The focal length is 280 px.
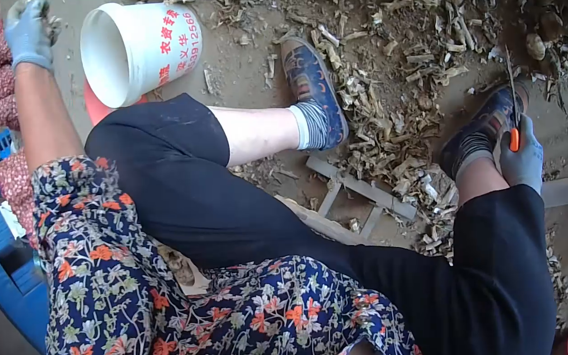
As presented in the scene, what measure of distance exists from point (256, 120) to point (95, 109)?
0.800m

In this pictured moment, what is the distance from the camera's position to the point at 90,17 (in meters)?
0.460

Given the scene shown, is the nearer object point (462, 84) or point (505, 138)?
point (505, 138)

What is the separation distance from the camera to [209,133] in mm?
382

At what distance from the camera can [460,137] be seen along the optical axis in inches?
16.54

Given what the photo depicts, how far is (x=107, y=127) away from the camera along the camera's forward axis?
32.6cm

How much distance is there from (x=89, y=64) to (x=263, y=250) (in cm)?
63.4

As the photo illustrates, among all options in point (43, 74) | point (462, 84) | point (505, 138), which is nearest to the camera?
point (43, 74)

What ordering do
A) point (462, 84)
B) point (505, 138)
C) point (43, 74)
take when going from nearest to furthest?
point (43, 74) < point (505, 138) < point (462, 84)

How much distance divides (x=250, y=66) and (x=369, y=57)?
0.904 feet

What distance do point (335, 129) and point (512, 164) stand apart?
1.108ft

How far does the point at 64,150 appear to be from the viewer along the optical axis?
243mm

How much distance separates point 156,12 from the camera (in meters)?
0.495

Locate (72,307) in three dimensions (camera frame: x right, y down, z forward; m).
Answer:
(-0.152, 0.101, 0.146)

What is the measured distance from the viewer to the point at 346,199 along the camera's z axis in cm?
66.7

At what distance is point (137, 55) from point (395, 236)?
72.6cm

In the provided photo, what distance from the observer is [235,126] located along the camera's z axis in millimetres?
413

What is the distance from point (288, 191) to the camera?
74.2cm

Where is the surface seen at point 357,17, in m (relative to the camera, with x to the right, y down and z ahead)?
(0.144, -0.291, 0.443)

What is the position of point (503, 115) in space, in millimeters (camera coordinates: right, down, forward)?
(388, -98, 364)

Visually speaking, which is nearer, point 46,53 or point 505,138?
point 46,53

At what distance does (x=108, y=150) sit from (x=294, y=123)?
1.006 feet
